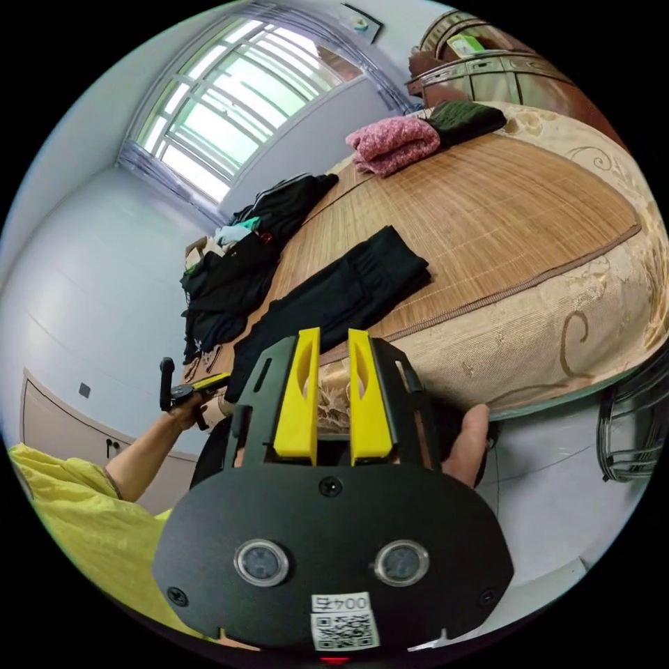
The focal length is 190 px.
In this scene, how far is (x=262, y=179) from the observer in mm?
1987

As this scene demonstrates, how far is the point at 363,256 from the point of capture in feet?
1.530

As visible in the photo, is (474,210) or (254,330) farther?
(254,330)

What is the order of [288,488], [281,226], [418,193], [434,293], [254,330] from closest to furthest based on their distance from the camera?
[288,488], [434,293], [418,193], [254,330], [281,226]

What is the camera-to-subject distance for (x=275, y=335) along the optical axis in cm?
56.9

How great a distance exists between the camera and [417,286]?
1.129 feet

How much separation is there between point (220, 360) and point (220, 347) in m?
0.118

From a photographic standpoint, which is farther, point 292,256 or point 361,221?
point 292,256

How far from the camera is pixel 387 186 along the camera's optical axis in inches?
25.37

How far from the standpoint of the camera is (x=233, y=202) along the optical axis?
222.6 centimetres

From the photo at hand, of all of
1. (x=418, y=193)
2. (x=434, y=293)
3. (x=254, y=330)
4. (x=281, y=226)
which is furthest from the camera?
(x=281, y=226)

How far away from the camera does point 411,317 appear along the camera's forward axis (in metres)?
0.325

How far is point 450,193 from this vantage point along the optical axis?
0.399 meters

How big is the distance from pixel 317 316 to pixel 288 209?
962 millimetres

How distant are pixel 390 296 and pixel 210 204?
337.1cm

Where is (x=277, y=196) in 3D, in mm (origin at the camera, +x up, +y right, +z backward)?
(918, -378, -1016)

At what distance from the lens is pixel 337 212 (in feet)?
2.659

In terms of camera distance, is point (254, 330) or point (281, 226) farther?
point (281, 226)

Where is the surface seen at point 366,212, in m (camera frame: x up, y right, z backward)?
(0.482, 0.114, -0.637)

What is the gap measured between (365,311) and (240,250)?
2.878ft

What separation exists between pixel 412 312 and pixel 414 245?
19.1cm

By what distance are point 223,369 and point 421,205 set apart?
104.1cm

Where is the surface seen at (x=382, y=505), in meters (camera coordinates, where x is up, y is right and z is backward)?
(-0.045, 0.013, -0.040)
